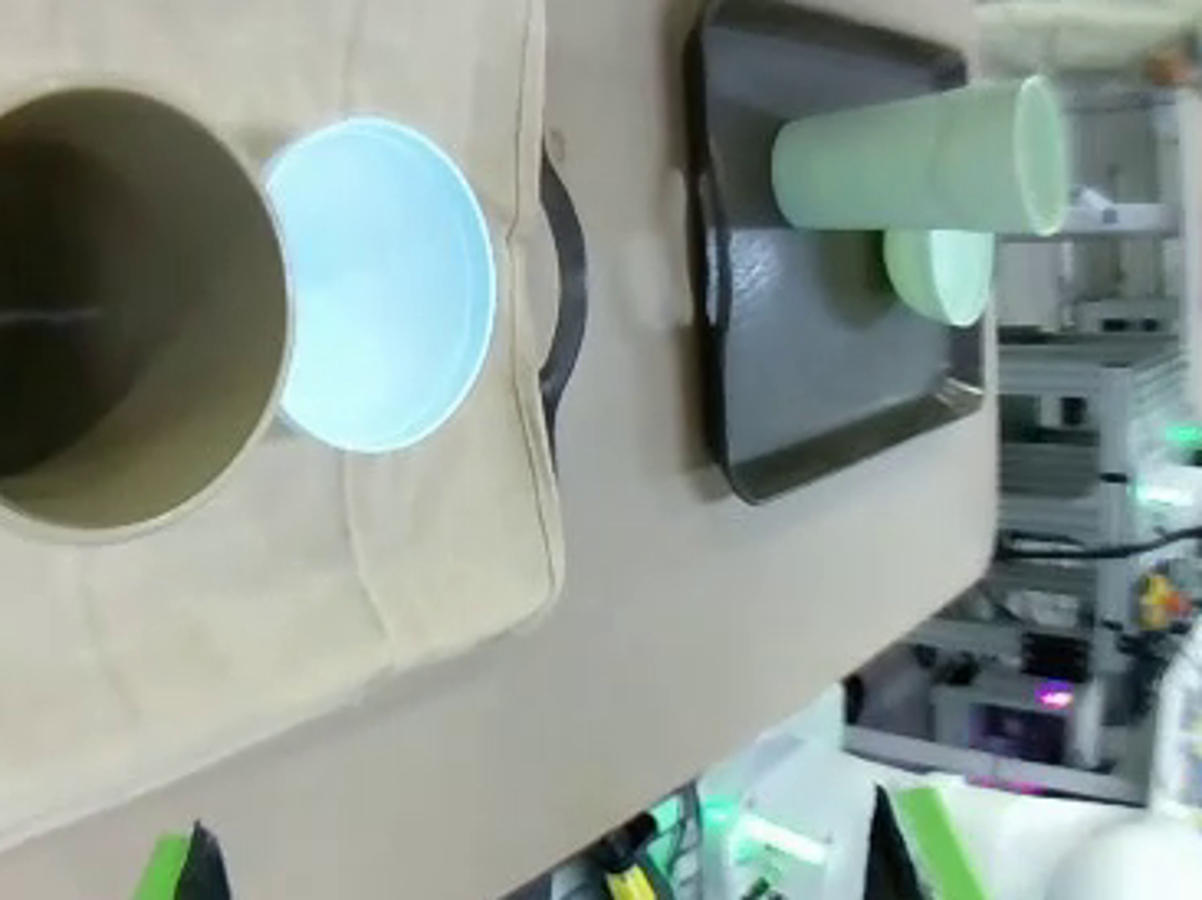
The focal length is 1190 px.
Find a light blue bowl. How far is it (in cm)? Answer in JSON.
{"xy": [389, 261], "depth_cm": 41.1}
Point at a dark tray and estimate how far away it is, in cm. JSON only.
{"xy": [819, 369], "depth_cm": 74.2}
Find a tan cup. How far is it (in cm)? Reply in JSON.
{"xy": [47, 320], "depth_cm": 32.4}
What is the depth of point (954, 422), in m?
0.924
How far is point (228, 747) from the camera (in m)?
0.429
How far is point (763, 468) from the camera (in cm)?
68.2
